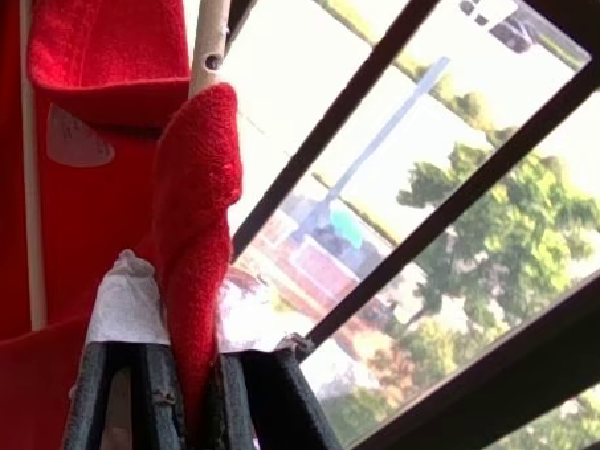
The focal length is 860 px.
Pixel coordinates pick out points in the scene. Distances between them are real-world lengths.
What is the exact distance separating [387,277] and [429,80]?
0.186m

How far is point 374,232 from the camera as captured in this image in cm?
85.2

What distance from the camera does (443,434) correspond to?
0.830 metres

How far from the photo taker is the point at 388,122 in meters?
0.801

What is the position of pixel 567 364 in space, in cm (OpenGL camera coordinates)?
(20.5, -11.3, -74.3)

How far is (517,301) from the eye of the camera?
0.789 m

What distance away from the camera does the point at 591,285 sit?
2.304 ft

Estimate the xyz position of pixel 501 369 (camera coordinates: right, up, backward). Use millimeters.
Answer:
(161, -122, -765)

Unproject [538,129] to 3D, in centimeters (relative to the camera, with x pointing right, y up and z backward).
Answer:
(17.0, 7.0, -71.5)

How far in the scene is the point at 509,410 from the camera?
0.791m

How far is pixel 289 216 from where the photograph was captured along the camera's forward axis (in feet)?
2.912

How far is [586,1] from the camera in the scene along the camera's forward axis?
0.583 meters

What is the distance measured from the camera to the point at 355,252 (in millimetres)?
868
